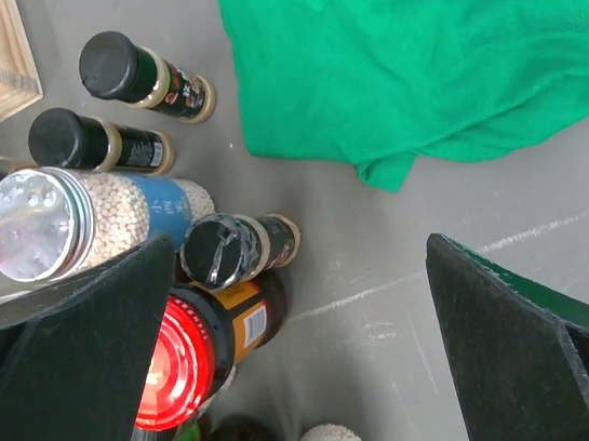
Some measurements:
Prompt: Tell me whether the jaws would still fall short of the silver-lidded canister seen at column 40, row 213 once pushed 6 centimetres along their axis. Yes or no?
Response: No

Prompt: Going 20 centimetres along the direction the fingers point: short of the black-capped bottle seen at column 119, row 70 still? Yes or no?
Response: No

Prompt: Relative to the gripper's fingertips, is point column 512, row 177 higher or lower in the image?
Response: Higher

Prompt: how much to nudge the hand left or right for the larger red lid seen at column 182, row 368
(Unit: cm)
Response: 5.6 centimetres to the left

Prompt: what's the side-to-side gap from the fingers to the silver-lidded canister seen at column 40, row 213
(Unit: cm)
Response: 12.8 centimetres to the left

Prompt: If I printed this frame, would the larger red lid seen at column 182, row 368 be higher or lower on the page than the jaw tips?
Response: Lower

